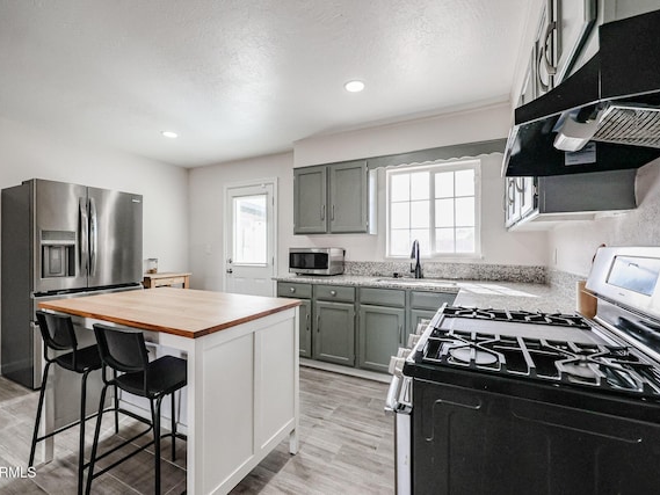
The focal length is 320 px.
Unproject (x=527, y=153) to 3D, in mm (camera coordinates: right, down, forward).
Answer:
(765, -366, 1271)

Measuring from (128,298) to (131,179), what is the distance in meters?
2.99

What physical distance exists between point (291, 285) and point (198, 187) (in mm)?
2792

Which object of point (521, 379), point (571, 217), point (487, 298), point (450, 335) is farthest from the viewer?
point (487, 298)

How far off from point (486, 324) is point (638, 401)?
2.22 feet

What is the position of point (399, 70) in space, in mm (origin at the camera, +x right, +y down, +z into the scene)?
(510, -1312, 2394)

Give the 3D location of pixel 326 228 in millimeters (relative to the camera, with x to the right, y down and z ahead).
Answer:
(-46, -211, 3660)

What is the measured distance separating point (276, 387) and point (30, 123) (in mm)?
3849

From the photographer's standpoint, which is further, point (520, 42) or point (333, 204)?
point (333, 204)

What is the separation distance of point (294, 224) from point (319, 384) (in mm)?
1824

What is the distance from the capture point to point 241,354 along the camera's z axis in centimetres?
160

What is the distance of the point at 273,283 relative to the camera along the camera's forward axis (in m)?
4.51

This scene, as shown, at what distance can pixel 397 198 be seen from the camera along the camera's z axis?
3646 millimetres

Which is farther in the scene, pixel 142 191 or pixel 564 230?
pixel 142 191

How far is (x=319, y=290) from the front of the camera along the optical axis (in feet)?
10.9

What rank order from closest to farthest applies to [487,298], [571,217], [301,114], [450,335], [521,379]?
1. [521,379]
2. [450,335]
3. [571,217]
4. [487,298]
5. [301,114]

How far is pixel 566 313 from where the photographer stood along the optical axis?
1.56 metres

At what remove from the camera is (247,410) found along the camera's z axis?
1.63m

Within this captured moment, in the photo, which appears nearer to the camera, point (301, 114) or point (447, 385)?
point (447, 385)

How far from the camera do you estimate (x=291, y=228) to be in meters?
4.36

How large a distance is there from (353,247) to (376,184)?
2.53ft

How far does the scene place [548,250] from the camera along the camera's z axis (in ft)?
9.37

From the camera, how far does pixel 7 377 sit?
304 cm
